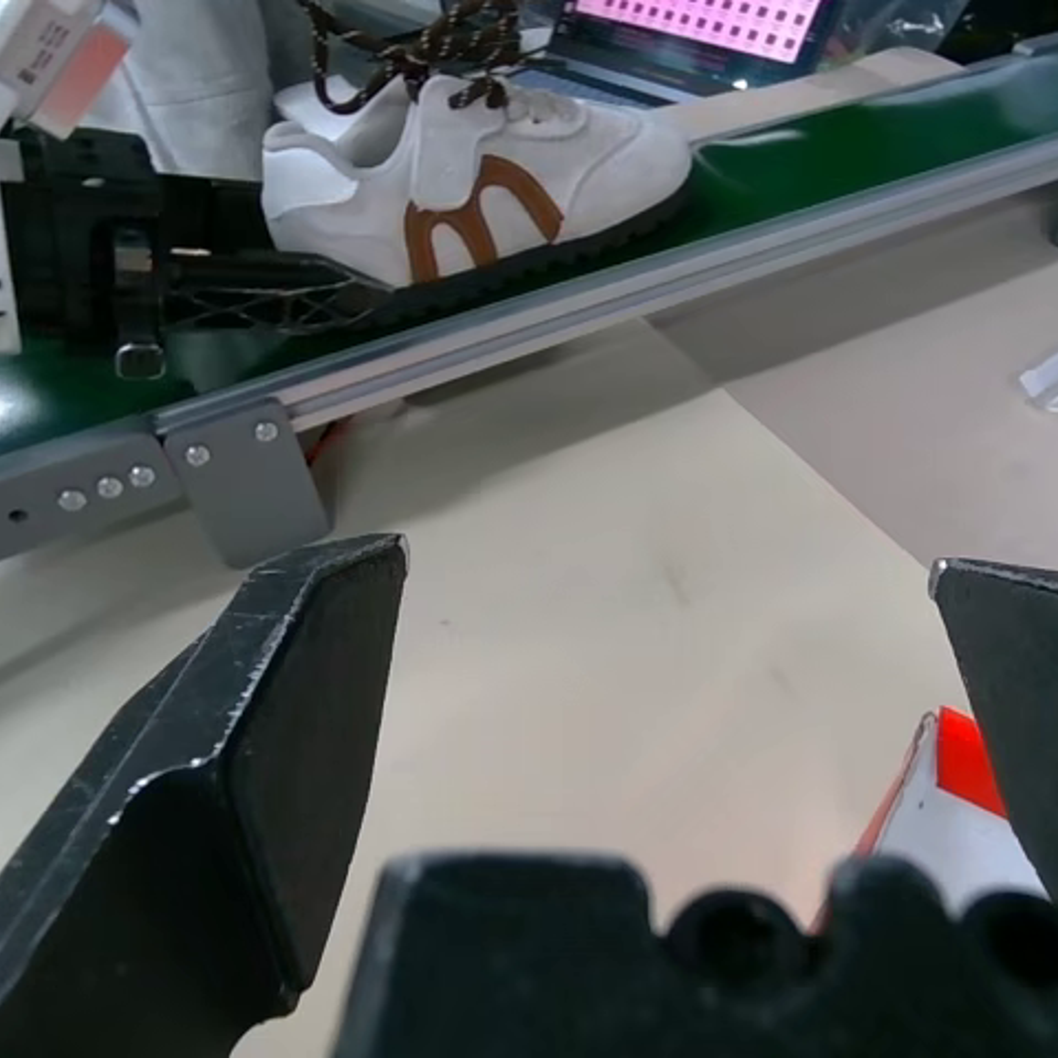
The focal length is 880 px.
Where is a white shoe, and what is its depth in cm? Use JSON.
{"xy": [428, 192], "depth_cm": 28.7}
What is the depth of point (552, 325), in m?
0.325
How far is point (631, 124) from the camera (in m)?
0.330
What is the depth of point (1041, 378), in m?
0.371
